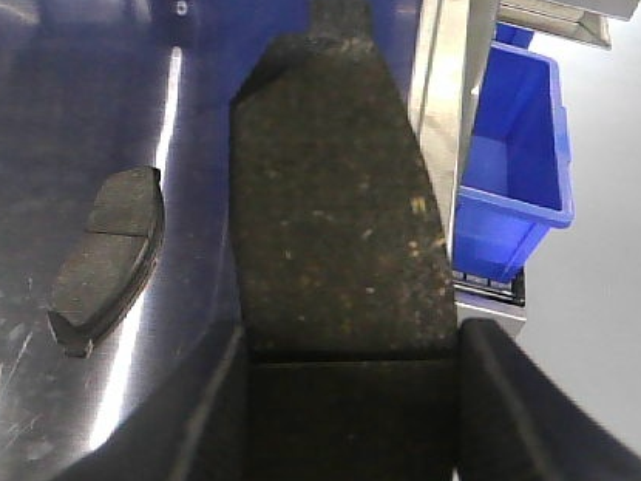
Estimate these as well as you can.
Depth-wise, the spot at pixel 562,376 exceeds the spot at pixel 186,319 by ninety-four centimetres.
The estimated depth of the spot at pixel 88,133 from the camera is forty-five centimetres.
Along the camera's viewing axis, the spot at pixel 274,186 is twelve centimetres out.
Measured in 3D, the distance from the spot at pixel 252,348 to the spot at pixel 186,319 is twenty-six centimetres.
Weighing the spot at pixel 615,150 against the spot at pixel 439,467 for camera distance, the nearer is the spot at pixel 439,467.
